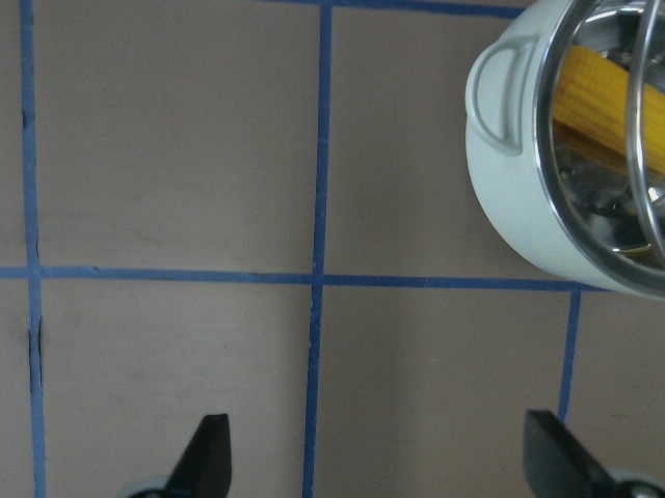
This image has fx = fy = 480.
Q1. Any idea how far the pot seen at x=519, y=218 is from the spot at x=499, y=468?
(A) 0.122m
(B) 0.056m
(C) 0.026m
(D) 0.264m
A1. (D) 0.264m

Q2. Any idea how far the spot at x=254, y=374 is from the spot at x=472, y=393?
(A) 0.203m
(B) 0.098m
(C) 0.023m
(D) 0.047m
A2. (A) 0.203m

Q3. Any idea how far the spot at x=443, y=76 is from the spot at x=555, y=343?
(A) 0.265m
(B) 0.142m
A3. (A) 0.265m

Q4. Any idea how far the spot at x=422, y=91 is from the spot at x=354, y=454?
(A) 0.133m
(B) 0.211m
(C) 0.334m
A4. (C) 0.334m

